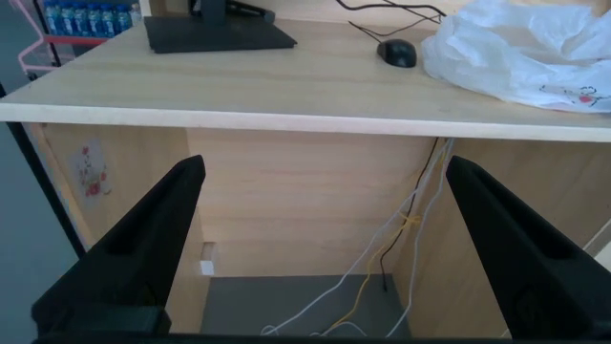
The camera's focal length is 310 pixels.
Depth reading at the surface at (500, 216)? Answer: 96 millimeters
For this image, determine the depth of the surface at (423, 218). Answer: 1026 millimeters
Tell which is farther away: the surface at (196, 56) or the surface at (463, 296). Answer: the surface at (463, 296)
Determine whether the surface at (547, 25) is located at a distance greater than 200 millimeters from the camera. Yes or no? Answer: yes
Please tell me the depth of the surface at (343, 171) as seen from the camera. Answer: 946 millimeters
Tell me the distance from the camera to the surface at (523, 295). Answer: 85 millimeters
Report the point-to-point distance between the surface at (500, 216) and the surface at (196, 56). Answer: 452 millimeters
